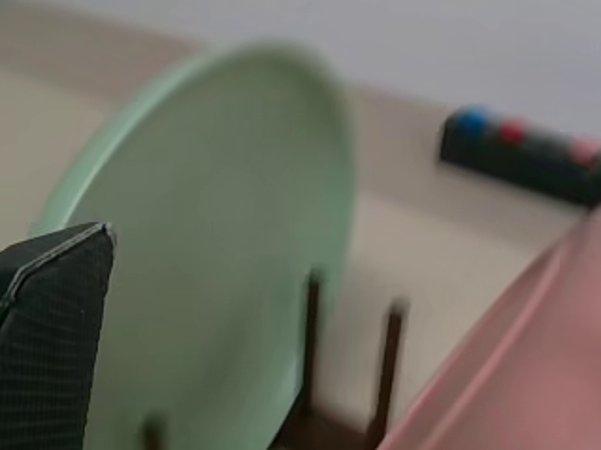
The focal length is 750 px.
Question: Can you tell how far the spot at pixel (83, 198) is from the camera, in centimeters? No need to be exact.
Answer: 19

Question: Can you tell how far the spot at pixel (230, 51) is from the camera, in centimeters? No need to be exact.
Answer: 23

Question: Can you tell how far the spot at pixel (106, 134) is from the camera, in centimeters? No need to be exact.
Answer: 19

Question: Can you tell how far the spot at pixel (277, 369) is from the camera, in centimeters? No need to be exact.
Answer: 34

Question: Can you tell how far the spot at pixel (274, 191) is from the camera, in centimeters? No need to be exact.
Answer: 29

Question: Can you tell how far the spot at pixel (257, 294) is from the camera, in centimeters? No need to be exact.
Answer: 31

